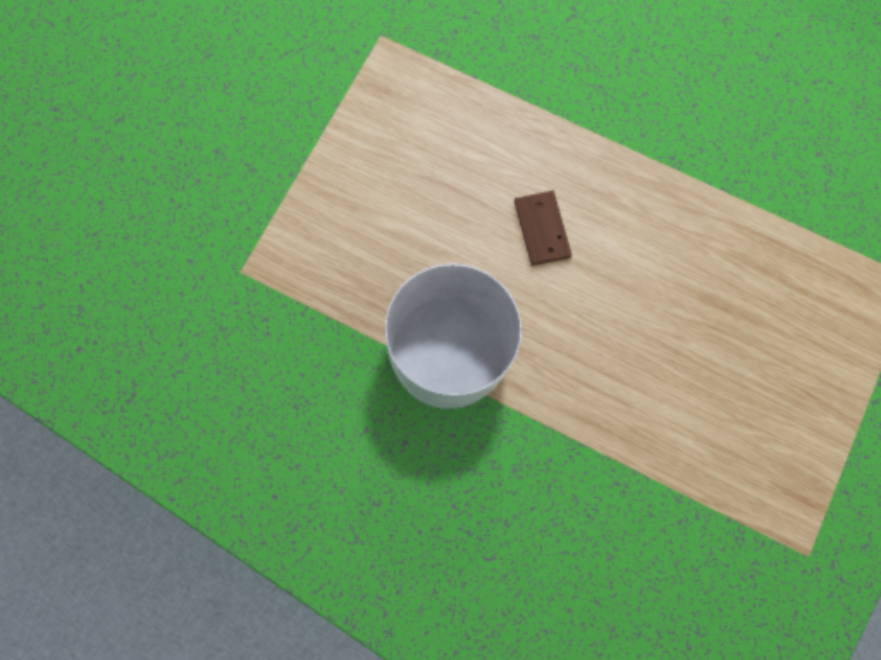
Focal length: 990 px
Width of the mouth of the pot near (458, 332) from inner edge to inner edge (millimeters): 117mm
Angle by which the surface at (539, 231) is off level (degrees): 0 deg
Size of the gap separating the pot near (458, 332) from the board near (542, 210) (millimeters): 65mm
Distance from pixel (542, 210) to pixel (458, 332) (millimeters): 151mm
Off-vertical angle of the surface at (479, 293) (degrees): 4 deg
